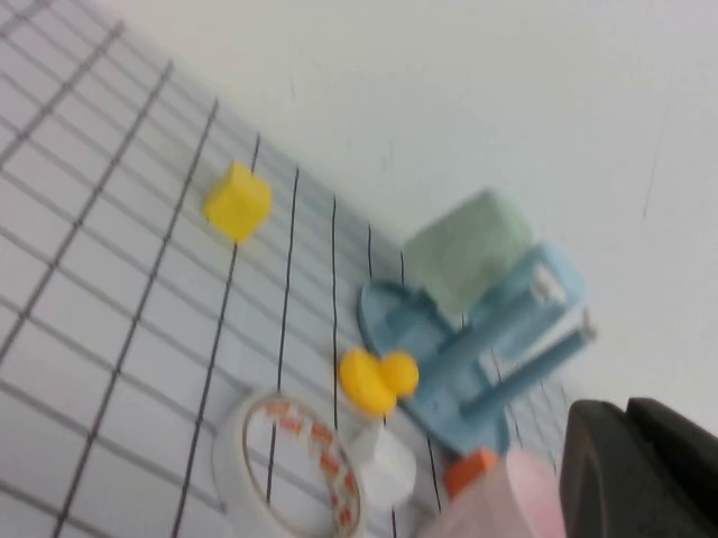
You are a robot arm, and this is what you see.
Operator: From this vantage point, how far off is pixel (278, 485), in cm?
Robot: 36.6 cm.
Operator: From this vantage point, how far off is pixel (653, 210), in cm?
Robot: 75.4 cm.
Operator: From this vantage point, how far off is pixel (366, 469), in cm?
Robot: 40.3 cm.
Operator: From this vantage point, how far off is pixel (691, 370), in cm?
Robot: 90.8 cm.
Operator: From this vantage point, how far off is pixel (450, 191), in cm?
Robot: 72.1 cm.
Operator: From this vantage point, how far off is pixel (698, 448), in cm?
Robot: 9.5 cm.
